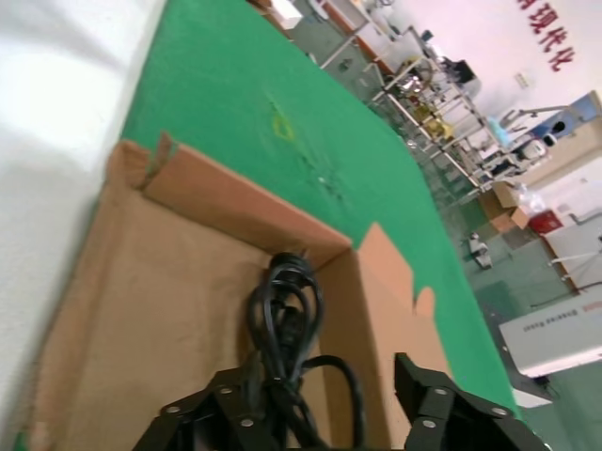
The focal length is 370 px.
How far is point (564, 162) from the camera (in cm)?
569.9
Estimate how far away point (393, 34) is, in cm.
264.6
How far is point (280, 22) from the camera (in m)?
1.65
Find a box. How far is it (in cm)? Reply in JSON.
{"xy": [499, 202], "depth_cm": 494.0}
